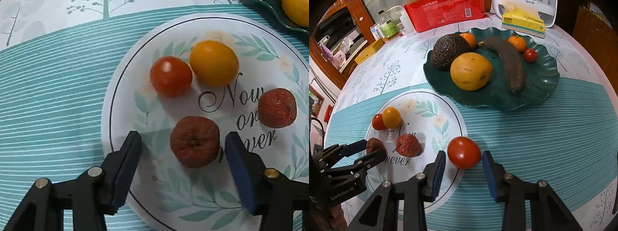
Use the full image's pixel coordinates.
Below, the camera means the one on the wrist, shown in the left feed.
Based on this photo, what's the distance between the wrinkled brown fruit at pixel (195, 141) and the white plate at pixel (238, 227)?
A: 79 mm B: 151 mm C: 42 mm
-> A
The wrinkled brown fruit at pixel (195, 141): how wide?
A: 58 mm B: 29 mm C: 15 mm D: 115 mm
-> B
